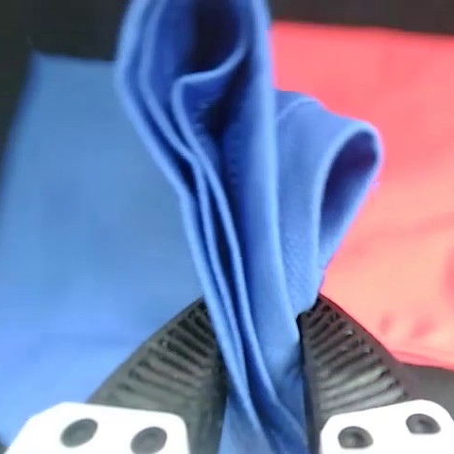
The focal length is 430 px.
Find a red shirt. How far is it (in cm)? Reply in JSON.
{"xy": [444, 209], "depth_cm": 21.3}
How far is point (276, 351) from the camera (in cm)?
10.5
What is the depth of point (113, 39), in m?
0.21
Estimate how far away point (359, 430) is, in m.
0.07
